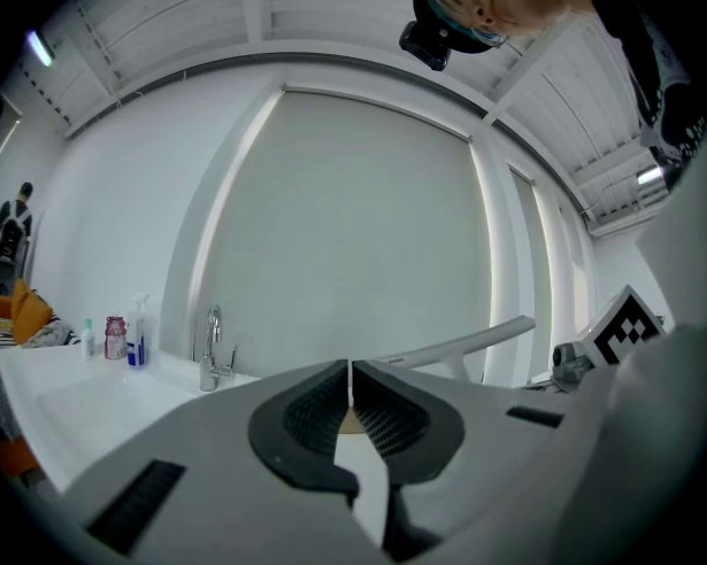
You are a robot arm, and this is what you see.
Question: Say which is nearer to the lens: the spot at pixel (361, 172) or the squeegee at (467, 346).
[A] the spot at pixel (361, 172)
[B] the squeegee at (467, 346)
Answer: [B]

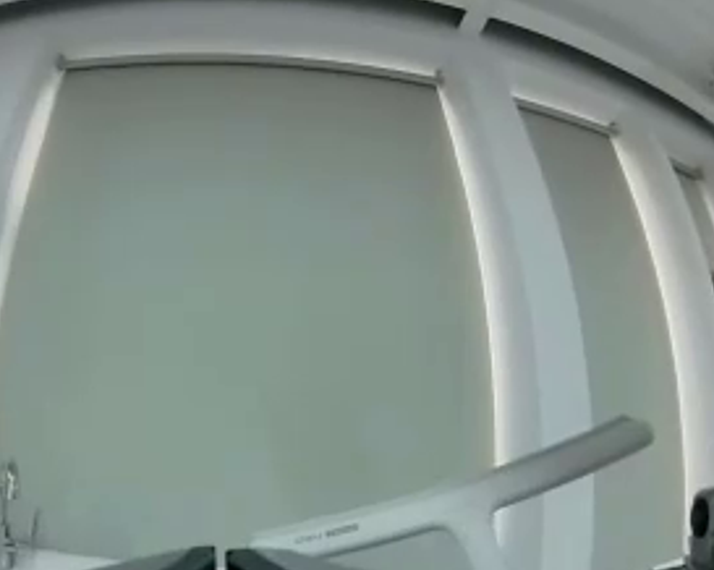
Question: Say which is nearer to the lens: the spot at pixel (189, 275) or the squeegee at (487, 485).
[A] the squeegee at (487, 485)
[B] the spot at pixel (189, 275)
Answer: [A]

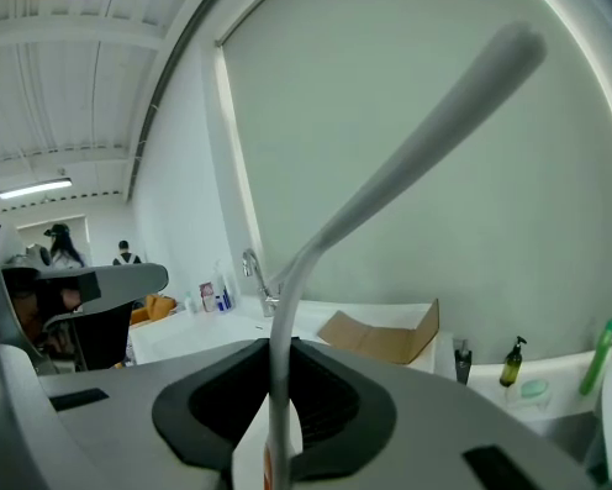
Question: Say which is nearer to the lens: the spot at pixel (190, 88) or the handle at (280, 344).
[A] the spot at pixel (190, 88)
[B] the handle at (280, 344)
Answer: [B]

